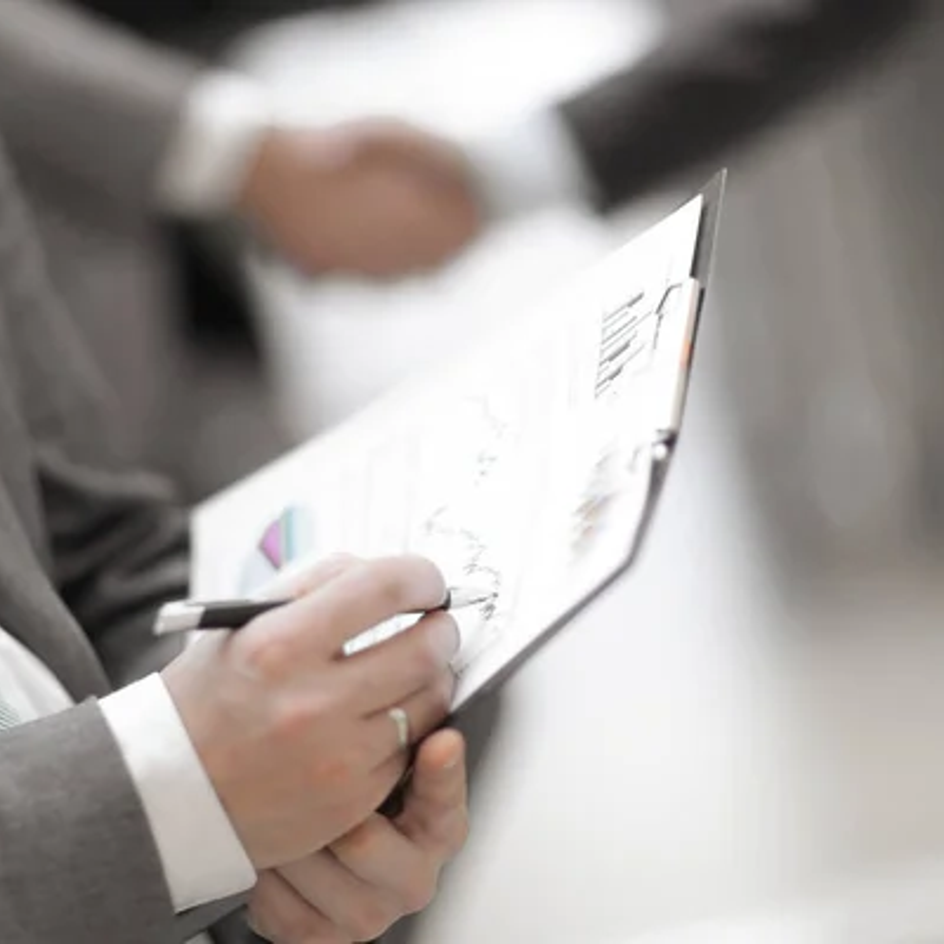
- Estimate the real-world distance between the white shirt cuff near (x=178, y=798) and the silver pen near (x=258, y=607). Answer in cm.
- Around 7.7 centimetres.
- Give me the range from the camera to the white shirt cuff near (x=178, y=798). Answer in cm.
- Around 96.5 centimetres.
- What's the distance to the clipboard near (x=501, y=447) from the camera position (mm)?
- Around 1054 millimetres.
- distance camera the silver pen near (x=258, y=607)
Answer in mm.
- Around 959 millimetres.
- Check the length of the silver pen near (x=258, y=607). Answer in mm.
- Around 122 millimetres.
